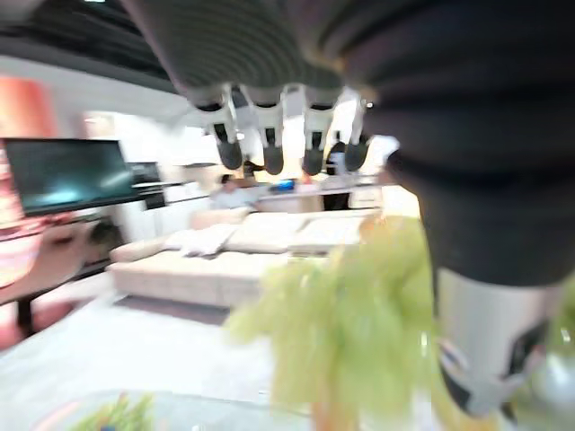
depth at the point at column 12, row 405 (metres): 1.43
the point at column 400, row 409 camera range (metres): 0.09
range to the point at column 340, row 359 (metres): 0.10
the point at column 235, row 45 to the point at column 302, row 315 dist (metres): 0.09
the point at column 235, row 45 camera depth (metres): 0.08
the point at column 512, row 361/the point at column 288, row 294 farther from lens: point at column 288, row 294
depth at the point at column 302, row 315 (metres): 0.10
